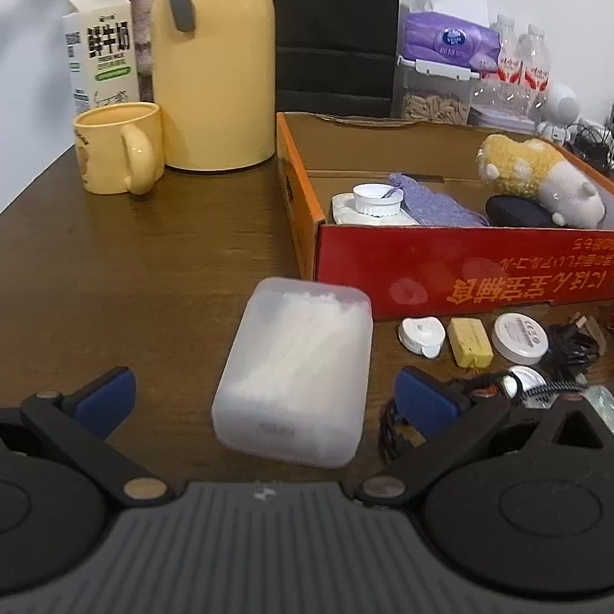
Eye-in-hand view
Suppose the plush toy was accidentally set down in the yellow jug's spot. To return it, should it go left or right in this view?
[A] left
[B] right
B
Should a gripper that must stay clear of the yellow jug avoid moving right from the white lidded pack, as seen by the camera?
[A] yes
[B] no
B
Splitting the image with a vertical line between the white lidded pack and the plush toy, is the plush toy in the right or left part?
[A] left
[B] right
B
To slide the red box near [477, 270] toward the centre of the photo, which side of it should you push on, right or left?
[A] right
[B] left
A
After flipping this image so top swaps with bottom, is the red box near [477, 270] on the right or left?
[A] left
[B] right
B
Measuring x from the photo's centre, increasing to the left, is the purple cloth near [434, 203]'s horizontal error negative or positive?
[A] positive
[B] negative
B
